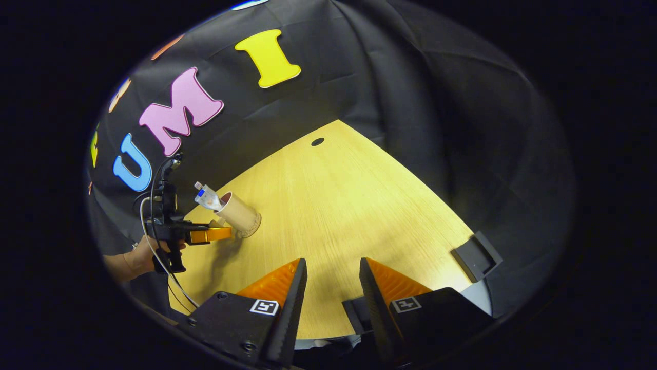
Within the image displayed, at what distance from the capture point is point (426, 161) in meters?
0.572

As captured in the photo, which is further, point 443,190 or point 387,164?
point 443,190

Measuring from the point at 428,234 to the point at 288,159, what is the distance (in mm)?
520

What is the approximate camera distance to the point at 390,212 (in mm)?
257

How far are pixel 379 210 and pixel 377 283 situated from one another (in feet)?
0.617

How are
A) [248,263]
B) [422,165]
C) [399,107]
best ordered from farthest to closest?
[422,165], [399,107], [248,263]

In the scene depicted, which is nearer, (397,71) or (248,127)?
(397,71)

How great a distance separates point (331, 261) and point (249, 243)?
0.740 ft

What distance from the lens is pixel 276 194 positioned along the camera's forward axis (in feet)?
1.455

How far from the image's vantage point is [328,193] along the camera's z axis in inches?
14.15

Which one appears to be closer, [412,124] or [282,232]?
[282,232]

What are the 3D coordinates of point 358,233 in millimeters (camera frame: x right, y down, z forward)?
(48, 80, 258)

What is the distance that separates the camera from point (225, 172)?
0.662 metres

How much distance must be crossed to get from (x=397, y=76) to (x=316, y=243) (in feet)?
2.096

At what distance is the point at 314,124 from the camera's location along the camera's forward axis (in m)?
0.656

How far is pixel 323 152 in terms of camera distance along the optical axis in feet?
1.646

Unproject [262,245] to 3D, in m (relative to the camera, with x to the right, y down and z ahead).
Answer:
(-0.149, 0.141, 0.328)

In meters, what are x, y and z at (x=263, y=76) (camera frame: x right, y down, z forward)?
(-0.236, -0.459, 0.423)

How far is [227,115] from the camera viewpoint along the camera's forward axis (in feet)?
1.580

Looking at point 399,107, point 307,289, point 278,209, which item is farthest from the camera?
point 399,107

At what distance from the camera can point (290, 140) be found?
674mm

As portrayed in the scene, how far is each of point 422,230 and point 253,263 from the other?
1.093 ft

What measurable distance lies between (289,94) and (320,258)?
61.9 centimetres
